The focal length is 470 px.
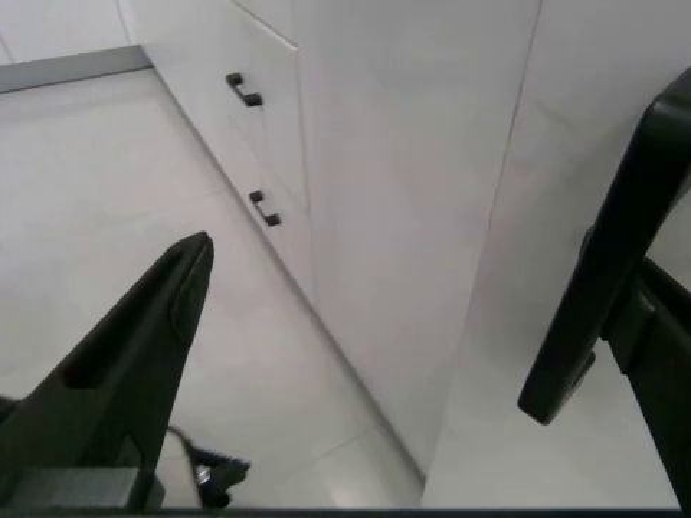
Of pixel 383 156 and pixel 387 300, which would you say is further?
pixel 387 300

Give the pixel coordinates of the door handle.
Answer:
(639, 216)

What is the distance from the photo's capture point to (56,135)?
4.908 feet

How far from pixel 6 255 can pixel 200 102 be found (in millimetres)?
573

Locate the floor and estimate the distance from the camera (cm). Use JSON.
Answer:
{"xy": [20, 216], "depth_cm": 121.0}

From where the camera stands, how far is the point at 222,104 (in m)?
0.899

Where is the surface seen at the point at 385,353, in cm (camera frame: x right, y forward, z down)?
(4.5, 54.1, 10.9)

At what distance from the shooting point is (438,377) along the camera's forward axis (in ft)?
1.415

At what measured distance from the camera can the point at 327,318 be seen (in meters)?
0.727

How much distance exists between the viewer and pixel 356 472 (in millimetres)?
689

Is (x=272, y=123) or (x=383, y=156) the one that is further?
(x=272, y=123)

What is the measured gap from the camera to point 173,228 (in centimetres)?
112.3

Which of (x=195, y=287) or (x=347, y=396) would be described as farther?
(x=347, y=396)

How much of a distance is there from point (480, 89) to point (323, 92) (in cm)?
23.4

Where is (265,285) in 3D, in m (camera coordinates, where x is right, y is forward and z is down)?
(-0.165, 0.970, 0.055)

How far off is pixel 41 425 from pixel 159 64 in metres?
1.633

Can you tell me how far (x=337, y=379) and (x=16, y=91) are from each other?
5.654 ft

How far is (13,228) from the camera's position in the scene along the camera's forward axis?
3.867 ft

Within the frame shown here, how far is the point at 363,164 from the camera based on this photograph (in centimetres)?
43.3
